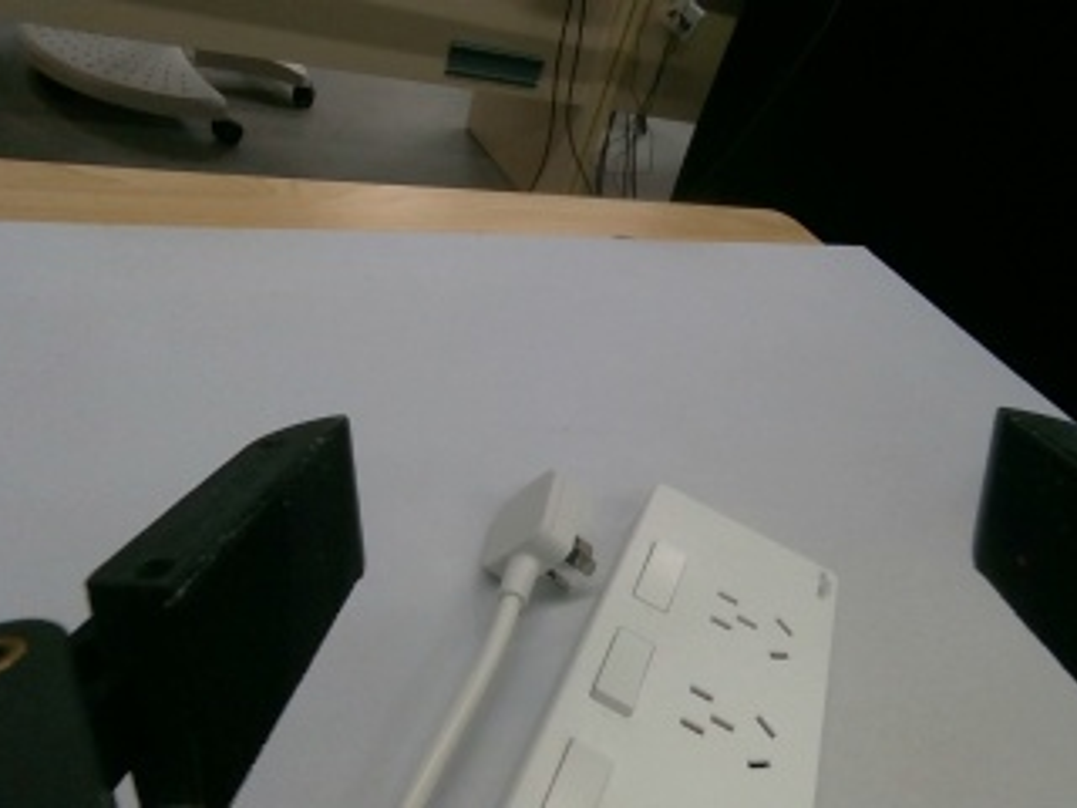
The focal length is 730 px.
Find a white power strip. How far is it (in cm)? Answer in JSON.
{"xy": [684, 722], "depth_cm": 22.8}
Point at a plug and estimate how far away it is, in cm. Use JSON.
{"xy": [536, 547], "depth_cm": 25.6}
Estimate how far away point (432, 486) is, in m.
0.298
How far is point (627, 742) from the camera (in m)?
0.217
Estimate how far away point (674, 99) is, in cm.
166.9
